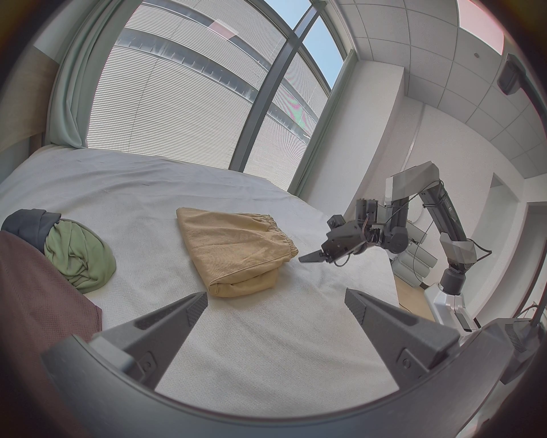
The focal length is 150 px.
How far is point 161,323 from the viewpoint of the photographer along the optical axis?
0.046m

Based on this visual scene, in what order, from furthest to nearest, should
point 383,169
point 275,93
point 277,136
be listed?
1. point 383,169
2. point 277,136
3. point 275,93

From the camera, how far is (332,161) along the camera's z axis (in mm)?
1937

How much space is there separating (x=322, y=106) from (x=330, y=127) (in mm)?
340

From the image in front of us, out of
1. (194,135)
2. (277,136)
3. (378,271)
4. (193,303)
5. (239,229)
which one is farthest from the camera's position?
(277,136)

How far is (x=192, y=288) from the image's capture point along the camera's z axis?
200mm

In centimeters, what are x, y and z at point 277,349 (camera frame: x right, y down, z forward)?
(0.6, 18.5, 16.7)

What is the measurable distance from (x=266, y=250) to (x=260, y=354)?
186 mm

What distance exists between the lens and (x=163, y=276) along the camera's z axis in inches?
7.50

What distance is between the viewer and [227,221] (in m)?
0.350

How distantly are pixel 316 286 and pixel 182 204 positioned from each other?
44.2cm

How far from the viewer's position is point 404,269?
167.3 centimetres

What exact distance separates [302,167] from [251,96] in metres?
1.148

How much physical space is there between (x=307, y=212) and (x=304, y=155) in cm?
129.4

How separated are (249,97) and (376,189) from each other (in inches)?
91.22

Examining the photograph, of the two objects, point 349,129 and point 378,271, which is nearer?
point 378,271

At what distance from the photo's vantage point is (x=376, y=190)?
2.167 meters

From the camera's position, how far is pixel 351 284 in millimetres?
387

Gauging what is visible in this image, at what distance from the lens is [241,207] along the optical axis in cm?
57.8

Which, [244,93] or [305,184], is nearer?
[244,93]

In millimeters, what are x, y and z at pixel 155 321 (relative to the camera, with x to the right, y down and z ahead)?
(-52, 45, 46)

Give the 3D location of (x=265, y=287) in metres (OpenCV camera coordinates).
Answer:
(-0.015, 0.125, 0.256)
